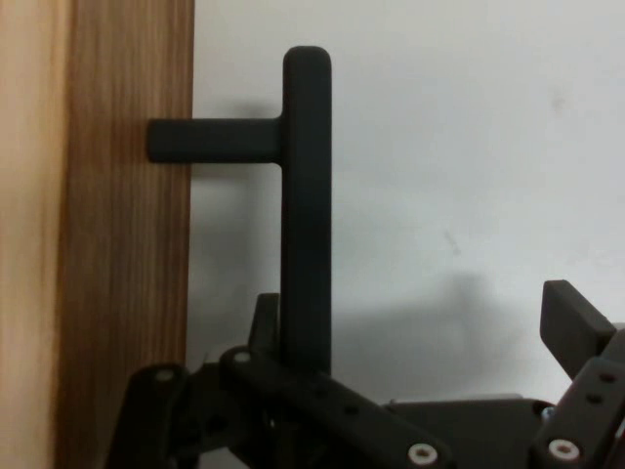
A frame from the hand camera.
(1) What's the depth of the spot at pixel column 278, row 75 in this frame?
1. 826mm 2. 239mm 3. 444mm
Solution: 2
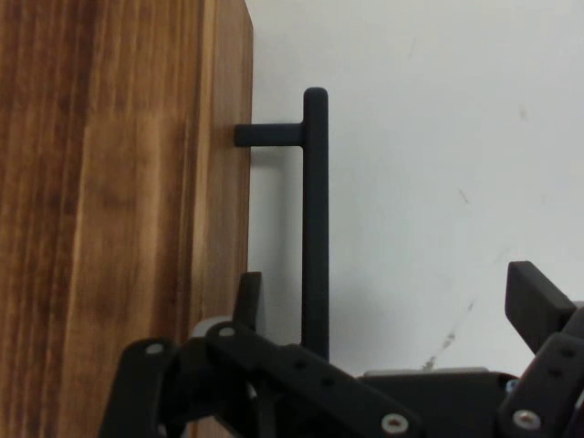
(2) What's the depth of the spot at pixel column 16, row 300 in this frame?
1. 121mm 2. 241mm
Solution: 2
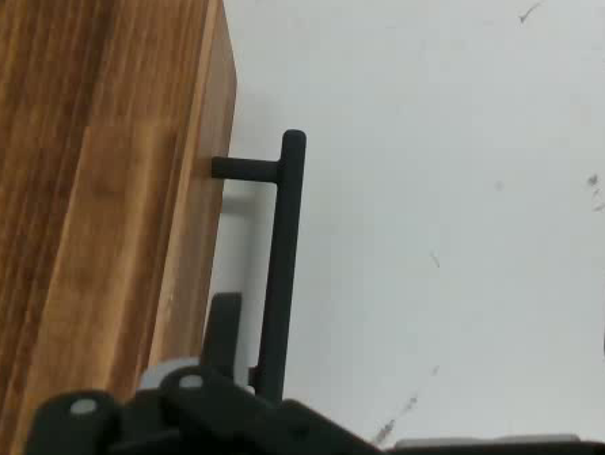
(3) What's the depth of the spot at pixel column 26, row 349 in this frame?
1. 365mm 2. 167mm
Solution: 1
